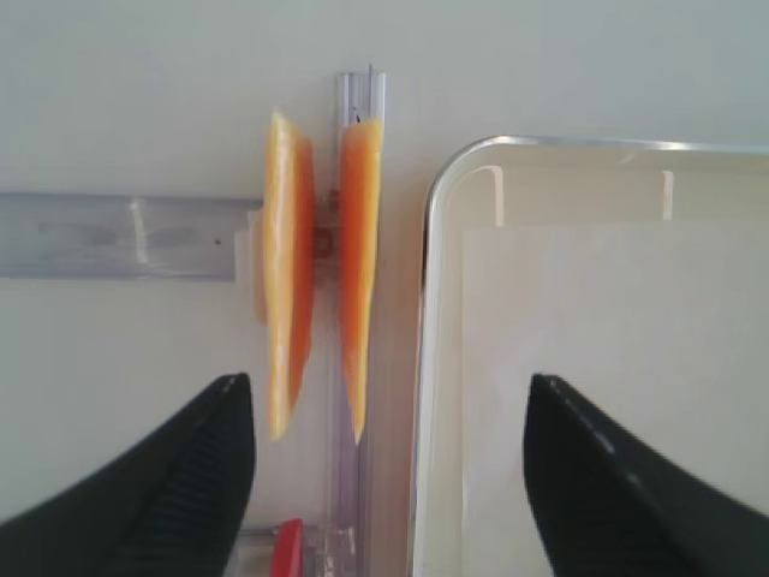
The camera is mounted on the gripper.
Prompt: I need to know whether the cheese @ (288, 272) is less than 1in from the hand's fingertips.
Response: No

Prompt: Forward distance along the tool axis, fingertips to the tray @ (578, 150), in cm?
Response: 12.7cm

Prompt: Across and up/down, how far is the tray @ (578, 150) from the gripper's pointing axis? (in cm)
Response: Right 7.5cm, then up 2.7cm

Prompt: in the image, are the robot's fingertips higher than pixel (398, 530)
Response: Yes

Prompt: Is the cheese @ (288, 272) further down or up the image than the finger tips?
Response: Up

